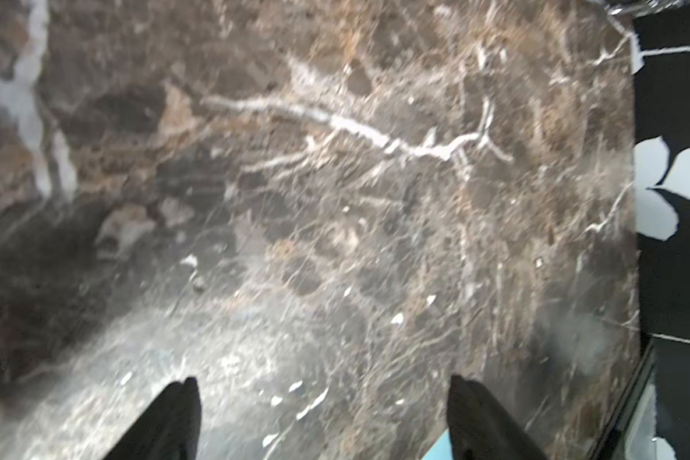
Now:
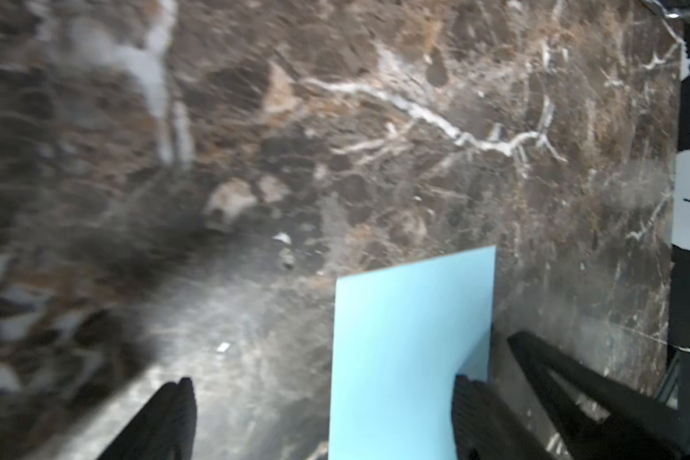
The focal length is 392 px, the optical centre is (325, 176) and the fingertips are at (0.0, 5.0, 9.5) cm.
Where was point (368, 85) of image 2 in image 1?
[280, 100]
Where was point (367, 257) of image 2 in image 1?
[291, 272]
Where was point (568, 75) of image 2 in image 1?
[507, 75]
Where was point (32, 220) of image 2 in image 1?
out of view
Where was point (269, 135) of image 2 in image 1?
[166, 158]
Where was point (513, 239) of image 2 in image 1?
[458, 242]
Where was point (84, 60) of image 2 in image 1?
out of view
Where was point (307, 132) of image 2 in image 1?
[211, 152]
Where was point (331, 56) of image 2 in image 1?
[234, 73]
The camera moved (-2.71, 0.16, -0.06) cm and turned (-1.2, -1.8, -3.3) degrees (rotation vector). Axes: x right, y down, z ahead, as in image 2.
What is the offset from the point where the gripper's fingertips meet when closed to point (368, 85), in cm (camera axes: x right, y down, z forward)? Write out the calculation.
Same point in image 1: (280, 100)
Lens distortion: small
Corrected for the turn = (280, 100) rotated by (1.2, 1.8, 3.3) degrees = (297, 90)
Parallax in x = 297 - 368 = -71 px
Pixels from centre = 297 - 325 = -28 px
Depth = (focal length * move right - pixels from centre * move ahead) / parallax = (392 * (-2.71) - (-28) * (-0.06)) / (-71) = (-1062.32 - 1.68) / (-71) = -1064 / (-71) = 15.0 cm
Right of the camera ~ 1.6 cm
Down from the camera ~ -3.2 cm
From the fingertips = (right, down, depth) - fingertips = (1.6, -3.2, 15.0) - (0.0, 5.0, 9.5) = (1.6, -8.2, 5.5) cm
If I closed now, would that point be between the fingertips? no
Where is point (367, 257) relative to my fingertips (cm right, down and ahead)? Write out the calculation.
Same point in image 1: (291, 272)
Lens distortion: small
Corrected for the turn = (291, 272) rotated by (1.2, 1.8, 3.3) degrees = (298, 261)
Parallax in x = 298 - 367 = -69 px
Pixels from centre = 298 - 325 = -27 px
Depth = (focal length * move right - pixels from centre * move ahead) / parallax = (392 * (-2.71) - (-27) * (-0.06)) / (-69) = (-1062.32 - 1.62) / (-69) = -1063.94 / (-69) = 15.4 cm
Right of the camera ~ 1.6 cm
Down from the camera ~ 3.0 cm
From the fingertips = (right, down, depth) - fingertips = (1.6, 3.0, 15.4) - (0.0, 5.0, 9.5) = (1.6, -2.0, 5.9) cm
If I closed now, would that point be between the fingertips? no
